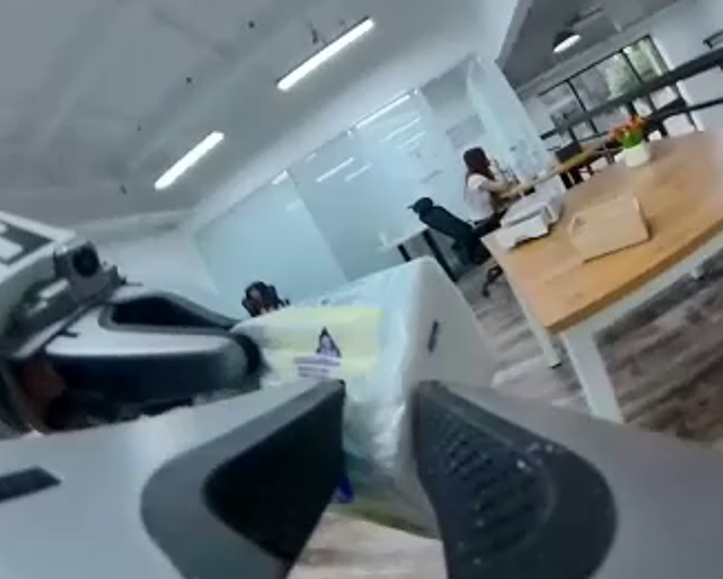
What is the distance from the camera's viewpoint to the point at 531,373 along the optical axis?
5.335 feet

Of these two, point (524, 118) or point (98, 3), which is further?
point (524, 118)

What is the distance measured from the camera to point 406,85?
12.198ft

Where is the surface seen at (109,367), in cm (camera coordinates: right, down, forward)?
(-12.0, 4.2, 14.4)

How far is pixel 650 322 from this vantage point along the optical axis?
1.34 metres

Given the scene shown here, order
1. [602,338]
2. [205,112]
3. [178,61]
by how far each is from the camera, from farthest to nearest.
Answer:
[205,112]
[178,61]
[602,338]

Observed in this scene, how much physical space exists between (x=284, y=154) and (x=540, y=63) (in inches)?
195.66

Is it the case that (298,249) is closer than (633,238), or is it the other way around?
(633,238)

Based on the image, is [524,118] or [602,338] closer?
[602,338]

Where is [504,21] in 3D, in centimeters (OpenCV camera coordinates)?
(145.9, -263.6, 249.1)

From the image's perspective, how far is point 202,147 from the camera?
3.53 meters

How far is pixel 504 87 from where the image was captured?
3.40 meters

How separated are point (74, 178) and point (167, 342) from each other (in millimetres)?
5645

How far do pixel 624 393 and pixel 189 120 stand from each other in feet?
17.55

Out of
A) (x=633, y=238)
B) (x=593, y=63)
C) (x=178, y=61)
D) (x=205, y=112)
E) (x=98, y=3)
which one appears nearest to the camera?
(x=633, y=238)

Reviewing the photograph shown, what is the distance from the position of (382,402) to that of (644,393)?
1.50m

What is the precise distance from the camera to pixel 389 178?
165.45 inches

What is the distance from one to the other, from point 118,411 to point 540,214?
45.36 inches

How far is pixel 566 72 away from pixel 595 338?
6.21 meters

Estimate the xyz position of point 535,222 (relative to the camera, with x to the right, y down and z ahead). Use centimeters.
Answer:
(56.9, -20.0, 99.6)

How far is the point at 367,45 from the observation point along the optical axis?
3.61 metres

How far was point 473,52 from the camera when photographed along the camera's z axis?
11.042 feet

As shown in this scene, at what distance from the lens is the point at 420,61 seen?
356.1cm
